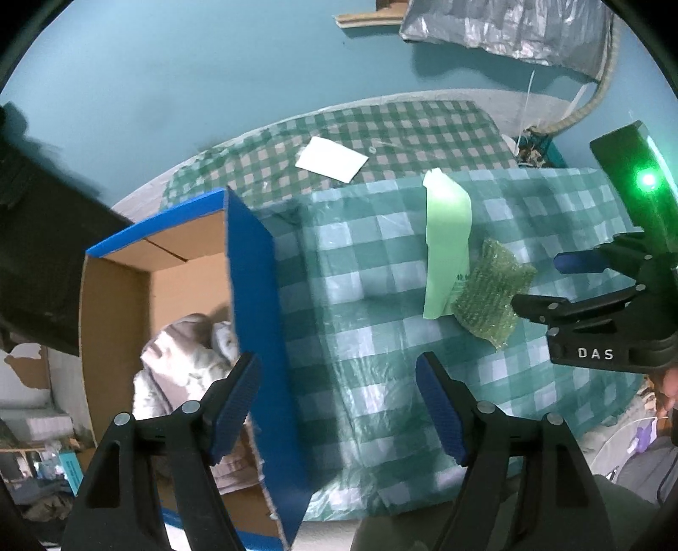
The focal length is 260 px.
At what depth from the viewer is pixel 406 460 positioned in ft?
0.710

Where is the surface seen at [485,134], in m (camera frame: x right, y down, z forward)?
(0.473, -0.482, 0.628)

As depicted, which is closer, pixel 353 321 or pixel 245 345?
pixel 245 345

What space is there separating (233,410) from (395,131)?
2.658 ft

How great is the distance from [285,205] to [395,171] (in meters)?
0.475

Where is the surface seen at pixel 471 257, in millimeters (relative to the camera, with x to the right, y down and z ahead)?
(145, -31, 254)

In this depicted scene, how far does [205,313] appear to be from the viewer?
0.275m

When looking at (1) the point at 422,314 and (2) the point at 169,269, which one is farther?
(2) the point at 169,269

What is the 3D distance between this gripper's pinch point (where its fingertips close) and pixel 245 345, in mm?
69

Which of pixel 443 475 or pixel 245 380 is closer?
pixel 245 380

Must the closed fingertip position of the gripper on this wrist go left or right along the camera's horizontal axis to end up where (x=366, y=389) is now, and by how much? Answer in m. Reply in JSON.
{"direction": "right", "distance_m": 0.029}

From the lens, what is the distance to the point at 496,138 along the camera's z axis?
2.012ft

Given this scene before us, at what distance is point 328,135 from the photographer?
675mm

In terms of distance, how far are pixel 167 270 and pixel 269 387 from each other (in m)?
0.229

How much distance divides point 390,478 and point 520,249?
0.295m

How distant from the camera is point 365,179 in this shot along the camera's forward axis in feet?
2.125

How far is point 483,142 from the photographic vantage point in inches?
24.83

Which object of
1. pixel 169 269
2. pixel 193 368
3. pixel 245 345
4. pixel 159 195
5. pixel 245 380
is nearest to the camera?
pixel 245 380

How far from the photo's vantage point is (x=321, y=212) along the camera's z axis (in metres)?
0.284

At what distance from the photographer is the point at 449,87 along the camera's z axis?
616 millimetres

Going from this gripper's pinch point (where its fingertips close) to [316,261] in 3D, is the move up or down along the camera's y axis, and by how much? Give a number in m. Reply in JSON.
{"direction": "up", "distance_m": 0.060}

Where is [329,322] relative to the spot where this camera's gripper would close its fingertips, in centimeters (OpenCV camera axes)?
(-0.7, 0.2, 12.8)

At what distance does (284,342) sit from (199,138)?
74.1 centimetres

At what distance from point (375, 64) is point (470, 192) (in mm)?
568

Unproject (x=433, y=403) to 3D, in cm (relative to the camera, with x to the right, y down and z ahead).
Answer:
(3.7, 4.6, 8.8)

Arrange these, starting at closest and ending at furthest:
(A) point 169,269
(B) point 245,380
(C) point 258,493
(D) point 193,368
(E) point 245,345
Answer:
(B) point 245,380
(E) point 245,345
(D) point 193,368
(C) point 258,493
(A) point 169,269

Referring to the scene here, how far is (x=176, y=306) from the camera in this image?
0.283 metres
